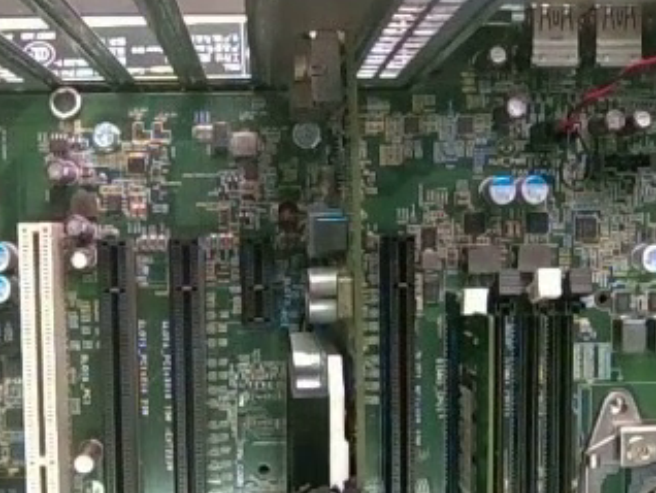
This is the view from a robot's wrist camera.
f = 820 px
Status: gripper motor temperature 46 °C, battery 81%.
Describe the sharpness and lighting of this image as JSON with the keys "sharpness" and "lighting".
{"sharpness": "somewhat soft and blurry", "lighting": "bright enough to see the main parts"}

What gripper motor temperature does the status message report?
The reported gripper motor temperature is 46 °C.

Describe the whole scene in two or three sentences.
A green circuit board fills most of the view, with a long cream slot on the left, several long black slots, and an upright card near the middle. Small round capacitors and chips are scattered across it, and a red wire runs in from the upper right. Metal bars and slotted panels are visible along the top edge.

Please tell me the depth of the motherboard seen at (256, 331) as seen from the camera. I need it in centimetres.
about 23.9 centimetres

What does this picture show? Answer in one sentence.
It shows a close view of a green computer circuit board with expansion slots, capacitors and many small electronic parts.

